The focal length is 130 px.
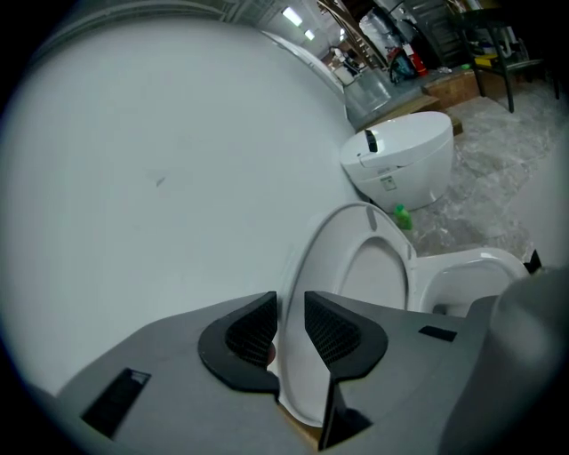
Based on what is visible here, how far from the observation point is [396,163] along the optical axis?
1.640 feet

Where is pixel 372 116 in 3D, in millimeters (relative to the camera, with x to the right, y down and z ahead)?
(1064, -1373, 1221)

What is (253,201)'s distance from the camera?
13.68 inches

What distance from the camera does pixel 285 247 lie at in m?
0.38

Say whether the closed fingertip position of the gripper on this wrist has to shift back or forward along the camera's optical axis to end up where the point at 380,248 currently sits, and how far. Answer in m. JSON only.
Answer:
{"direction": "forward", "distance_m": 0.088}

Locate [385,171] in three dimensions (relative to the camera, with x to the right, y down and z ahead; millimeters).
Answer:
(492, -280, 559)

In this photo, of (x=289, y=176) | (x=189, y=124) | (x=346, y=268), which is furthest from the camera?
(x=289, y=176)

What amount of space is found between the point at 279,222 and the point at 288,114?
583mm

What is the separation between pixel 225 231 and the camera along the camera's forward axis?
0.28 metres

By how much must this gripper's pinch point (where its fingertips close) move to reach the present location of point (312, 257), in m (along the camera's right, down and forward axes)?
(0.016, -0.024, 0.016)

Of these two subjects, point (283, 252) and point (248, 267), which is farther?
point (283, 252)

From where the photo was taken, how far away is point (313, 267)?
0.433 ft

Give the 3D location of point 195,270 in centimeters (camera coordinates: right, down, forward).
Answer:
(-18.4, 8.8, 22.9)

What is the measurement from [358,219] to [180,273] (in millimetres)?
325

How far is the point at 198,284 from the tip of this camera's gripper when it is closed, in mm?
228

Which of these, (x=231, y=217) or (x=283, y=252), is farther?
(x=283, y=252)

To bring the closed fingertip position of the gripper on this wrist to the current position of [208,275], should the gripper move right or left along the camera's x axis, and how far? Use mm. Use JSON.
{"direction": "left", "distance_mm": 170}

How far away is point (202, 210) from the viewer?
0.861ft

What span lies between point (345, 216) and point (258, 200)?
25.2cm

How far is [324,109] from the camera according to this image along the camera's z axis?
931 mm

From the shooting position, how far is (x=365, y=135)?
25.09 inches

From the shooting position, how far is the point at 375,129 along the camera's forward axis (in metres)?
0.64

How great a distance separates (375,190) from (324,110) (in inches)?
34.02

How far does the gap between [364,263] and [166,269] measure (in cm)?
34.0

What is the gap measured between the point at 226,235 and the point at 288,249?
0.582 feet

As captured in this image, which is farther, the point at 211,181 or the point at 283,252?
the point at 283,252

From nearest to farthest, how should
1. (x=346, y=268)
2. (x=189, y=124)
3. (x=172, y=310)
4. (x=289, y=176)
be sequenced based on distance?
(x=346, y=268) < (x=172, y=310) < (x=189, y=124) < (x=289, y=176)
